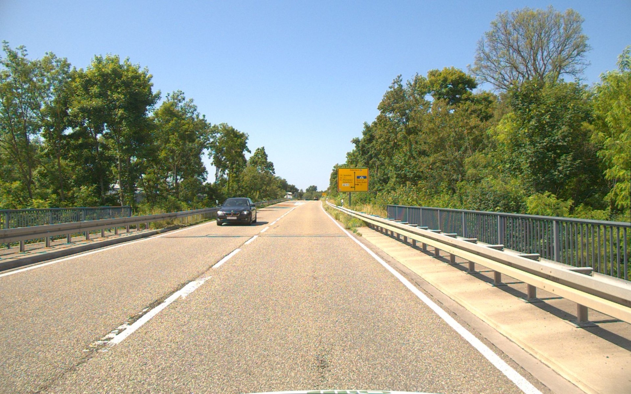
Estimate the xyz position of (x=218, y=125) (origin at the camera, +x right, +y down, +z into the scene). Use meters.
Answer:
(-14.42, -9.12, 74.73)

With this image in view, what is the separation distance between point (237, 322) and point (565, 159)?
23.7 meters

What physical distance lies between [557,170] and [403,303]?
1866cm

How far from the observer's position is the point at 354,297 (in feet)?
25.8

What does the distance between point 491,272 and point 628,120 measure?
1832cm

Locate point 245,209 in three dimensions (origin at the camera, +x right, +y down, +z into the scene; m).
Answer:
(-4.20, 0.85, 29.73)

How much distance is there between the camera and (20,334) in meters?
5.69

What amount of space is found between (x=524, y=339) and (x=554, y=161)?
72.9 ft

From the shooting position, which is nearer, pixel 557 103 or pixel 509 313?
pixel 509 313

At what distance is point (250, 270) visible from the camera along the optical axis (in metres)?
10.7

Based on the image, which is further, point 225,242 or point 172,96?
point 172,96

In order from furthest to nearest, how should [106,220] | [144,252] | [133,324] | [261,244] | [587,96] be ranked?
[587,96]
[106,220]
[261,244]
[144,252]
[133,324]

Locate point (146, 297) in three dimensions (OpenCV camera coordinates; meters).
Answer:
(-2.55, 1.45, 7.76)

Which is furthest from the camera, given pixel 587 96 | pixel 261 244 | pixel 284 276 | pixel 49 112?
pixel 49 112

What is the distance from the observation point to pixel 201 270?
10.6 m

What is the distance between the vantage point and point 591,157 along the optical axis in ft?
84.9

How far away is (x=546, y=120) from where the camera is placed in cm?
2556

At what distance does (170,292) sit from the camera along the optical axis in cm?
819

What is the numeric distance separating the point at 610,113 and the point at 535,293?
20.4m

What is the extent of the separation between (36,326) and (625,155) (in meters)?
24.1

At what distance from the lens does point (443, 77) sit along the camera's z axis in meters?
48.7

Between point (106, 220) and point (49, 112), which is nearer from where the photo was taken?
point (106, 220)

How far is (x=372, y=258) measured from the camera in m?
12.6
